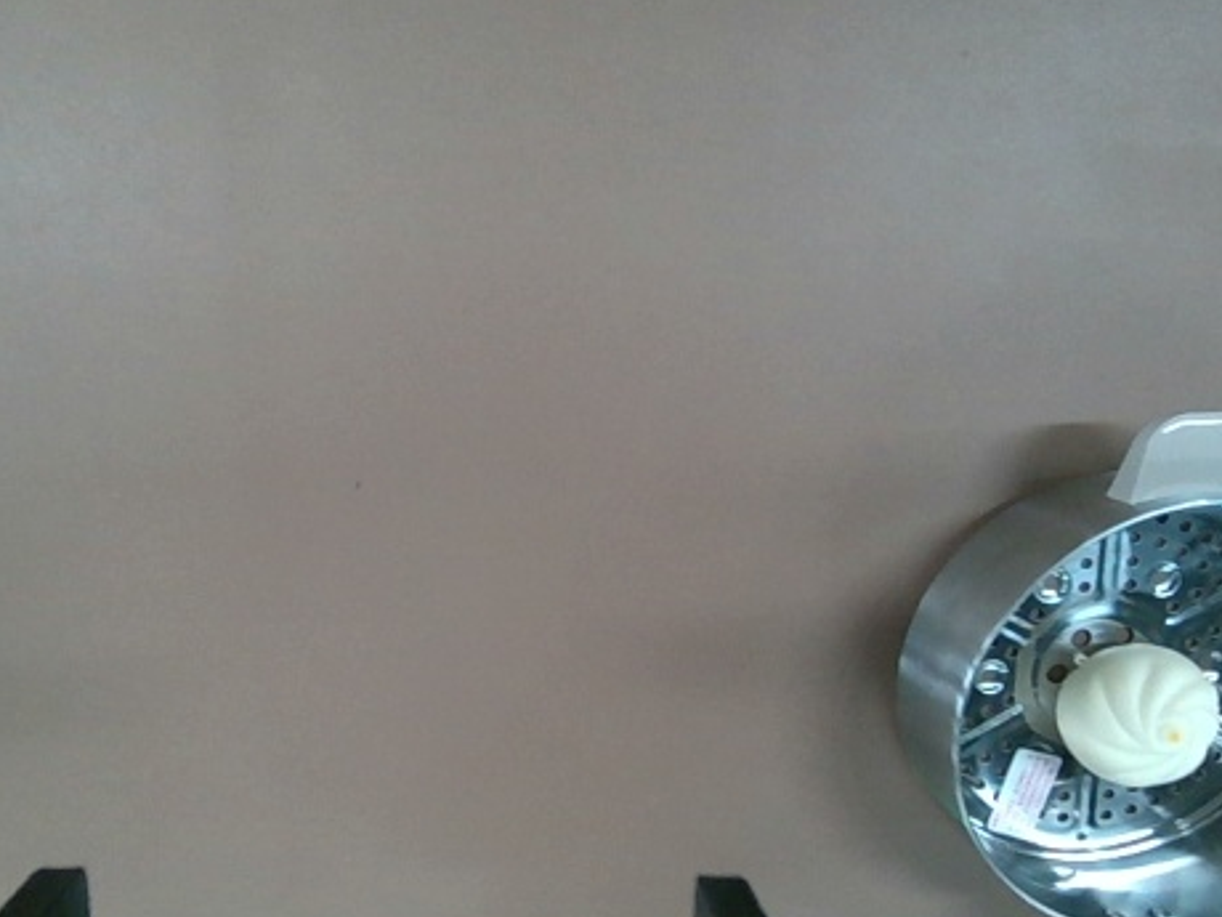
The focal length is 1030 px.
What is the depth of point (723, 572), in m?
0.58
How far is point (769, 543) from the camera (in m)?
0.58
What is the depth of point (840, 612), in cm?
58.8
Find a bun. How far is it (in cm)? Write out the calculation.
Position in the image: (1130, 708)
Opposite edges: (1105, 778), (1169, 649)
Apparent size = √((1169 - 1105)² + (778 - 649)²) = 144 px
Actual size ≈ 7.8 cm
Depth = focal length × actual size / apparent size = 1030 × 7.8 / 144 = 55.8 cm
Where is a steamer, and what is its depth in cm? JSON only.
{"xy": [955, 681], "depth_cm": 53.3}
